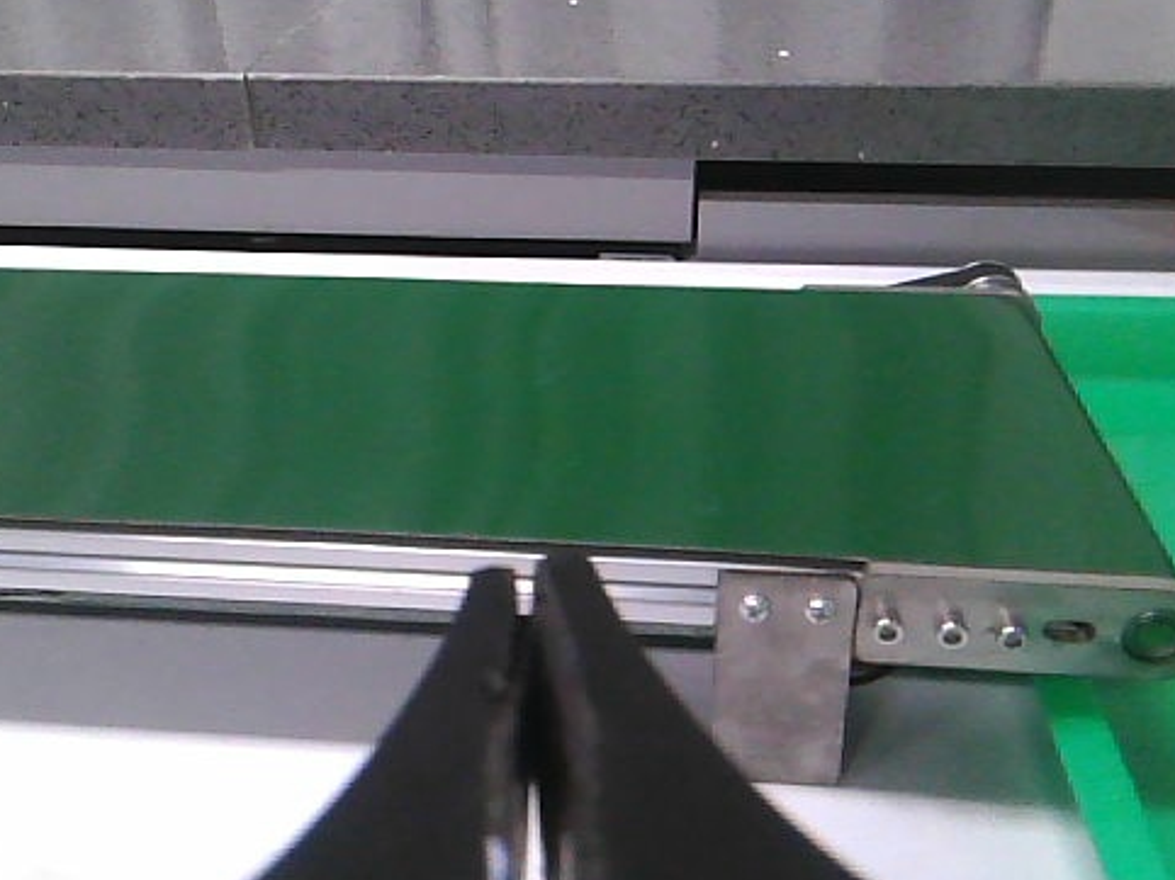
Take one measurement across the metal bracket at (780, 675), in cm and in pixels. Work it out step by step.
Actual size ≈ 3.2 cm
Opposite edges: (715, 672), (848, 680)
Size in the image = sqrt((848 - 715)^2 + (680 - 672)^2) = 133 px
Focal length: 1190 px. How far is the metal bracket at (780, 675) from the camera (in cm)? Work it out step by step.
Distance from the camera = focal length * actual size / size in the image = 1190 * 3.2 / 133 = 28.6 cm
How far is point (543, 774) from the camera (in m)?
0.09
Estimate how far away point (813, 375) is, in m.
0.36
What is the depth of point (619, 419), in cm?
34.4
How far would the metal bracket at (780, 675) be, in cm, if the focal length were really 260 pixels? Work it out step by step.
Distance from the camera = focal length * actual size / size in the image = 260 * 3.2 / 133 = 6.3 cm
